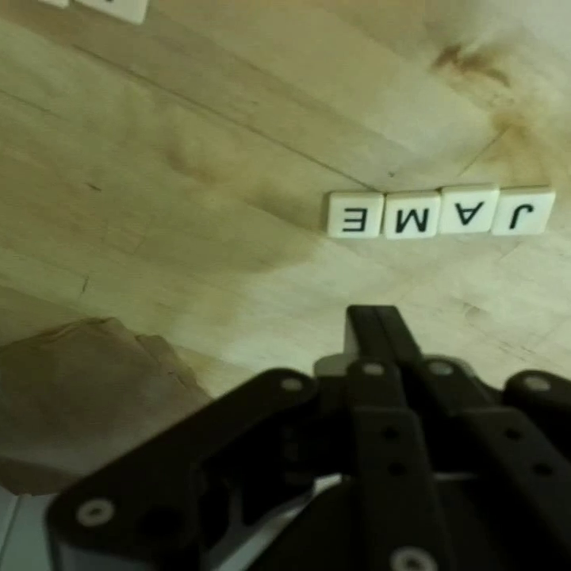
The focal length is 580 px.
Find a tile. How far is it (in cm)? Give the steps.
Position in the image: (469, 201)
Opposite edges: (441, 210), (496, 208)
Size in the image = sqrt((496 - 441)**2 + (210 - 208)**2) = 55 px
True size ~ 1.8 cm
Distance from the camera = focal length * true size / size in the image = 580 * 1.8 / 55 = 19.0 cm
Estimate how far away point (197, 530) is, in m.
0.089
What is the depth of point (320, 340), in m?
0.264
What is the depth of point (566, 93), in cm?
16.9
